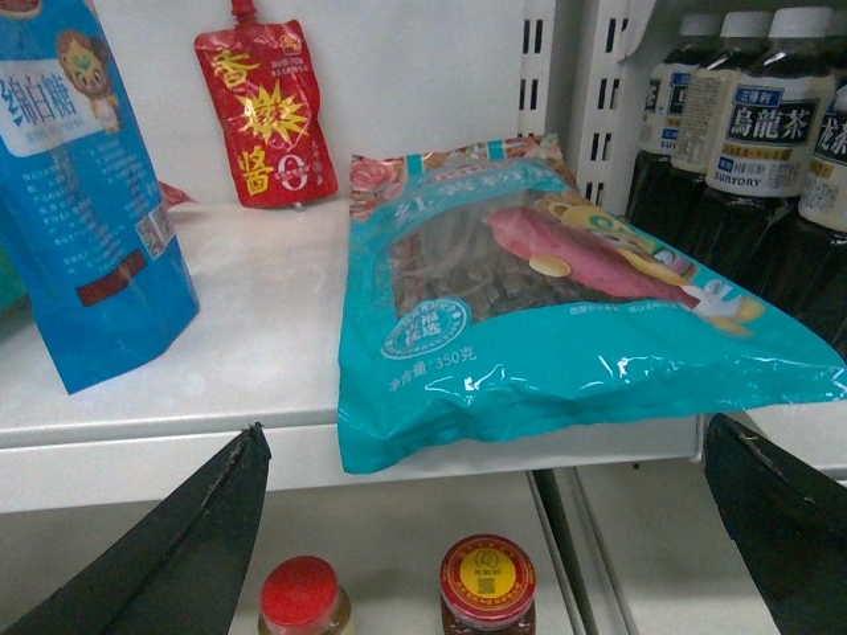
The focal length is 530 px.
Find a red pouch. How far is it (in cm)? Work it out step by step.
Location: (257, 65)
Edge pixels: (219, 116), (318, 87)
Size in pixels = sqrt((318 - 219)**2 + (116 - 87)**2) = 103 px
True size ~ 9.1 cm
Depth = focal length * true size / size in pixels = 530 * 9.1 / 103 = 46.8 cm
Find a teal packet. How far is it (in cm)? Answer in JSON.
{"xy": [510, 311], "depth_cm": 23.3}
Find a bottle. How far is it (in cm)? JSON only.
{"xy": [698, 42], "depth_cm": 44.1}
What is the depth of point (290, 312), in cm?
31.8
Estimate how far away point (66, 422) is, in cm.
23.2
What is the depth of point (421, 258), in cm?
31.2
